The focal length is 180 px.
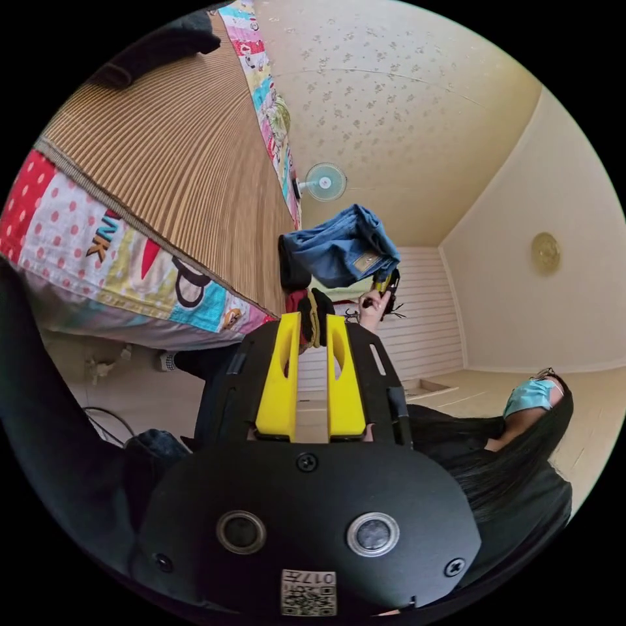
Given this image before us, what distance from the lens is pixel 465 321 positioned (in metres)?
2.530

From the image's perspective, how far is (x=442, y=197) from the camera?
1.738 meters

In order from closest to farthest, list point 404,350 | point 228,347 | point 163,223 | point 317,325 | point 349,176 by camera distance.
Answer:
point 163,223 → point 228,347 → point 317,325 → point 349,176 → point 404,350

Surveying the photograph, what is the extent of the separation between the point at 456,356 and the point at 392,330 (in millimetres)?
1258

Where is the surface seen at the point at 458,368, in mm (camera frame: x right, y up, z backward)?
(2370, -802, -2470)

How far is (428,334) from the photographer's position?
2604mm

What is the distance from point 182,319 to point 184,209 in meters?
0.193

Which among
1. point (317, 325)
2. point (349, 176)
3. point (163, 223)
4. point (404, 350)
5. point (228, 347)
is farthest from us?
point (404, 350)

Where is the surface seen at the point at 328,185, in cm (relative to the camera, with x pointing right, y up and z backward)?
(11.1, 122.1, -140.9)

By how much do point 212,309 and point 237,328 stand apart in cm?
13.4

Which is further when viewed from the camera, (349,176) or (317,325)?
(349,176)

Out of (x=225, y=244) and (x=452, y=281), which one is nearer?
(x=225, y=244)

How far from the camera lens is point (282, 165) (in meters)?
1.001

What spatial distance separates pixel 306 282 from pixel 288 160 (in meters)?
1.150

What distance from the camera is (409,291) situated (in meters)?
2.745

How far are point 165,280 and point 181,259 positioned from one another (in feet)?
0.149

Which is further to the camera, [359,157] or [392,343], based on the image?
[392,343]

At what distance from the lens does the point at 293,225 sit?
4.108 ft

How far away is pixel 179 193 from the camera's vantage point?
20.9cm

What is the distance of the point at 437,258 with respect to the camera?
2.817 meters

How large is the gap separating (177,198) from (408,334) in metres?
2.968

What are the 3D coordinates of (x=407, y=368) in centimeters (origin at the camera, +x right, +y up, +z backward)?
(138.4, -73.1, -254.1)

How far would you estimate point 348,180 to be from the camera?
1.639 metres
